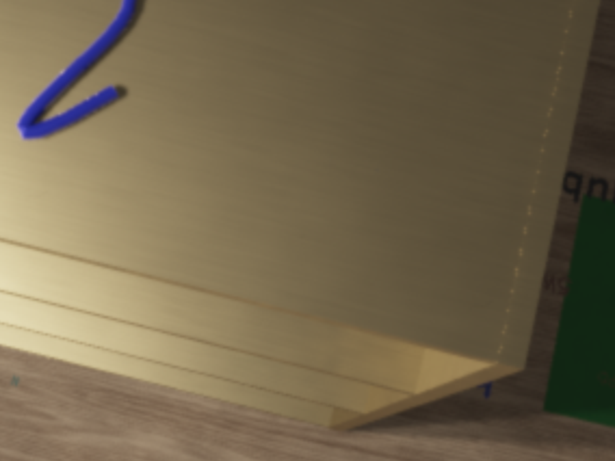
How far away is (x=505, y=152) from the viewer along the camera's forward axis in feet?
1.96

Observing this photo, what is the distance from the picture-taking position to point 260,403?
3.580ft

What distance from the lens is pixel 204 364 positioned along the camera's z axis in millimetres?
917

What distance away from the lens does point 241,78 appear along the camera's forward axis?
0.59 meters

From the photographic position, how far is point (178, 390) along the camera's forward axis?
1.10 metres

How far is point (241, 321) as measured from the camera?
74.9 centimetres

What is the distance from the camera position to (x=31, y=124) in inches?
22.58
